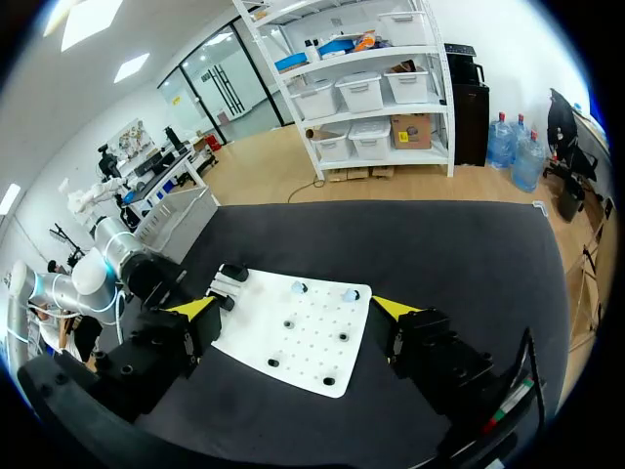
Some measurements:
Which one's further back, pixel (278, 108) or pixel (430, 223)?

Pixel (278, 108).

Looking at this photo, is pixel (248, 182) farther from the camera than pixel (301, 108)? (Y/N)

Y.

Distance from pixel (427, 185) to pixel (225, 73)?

3.75 m.

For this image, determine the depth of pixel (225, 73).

2.83 m.

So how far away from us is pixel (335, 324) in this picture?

0.25 m.

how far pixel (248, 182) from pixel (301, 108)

1.29 m.

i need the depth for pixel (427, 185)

1.34 m.

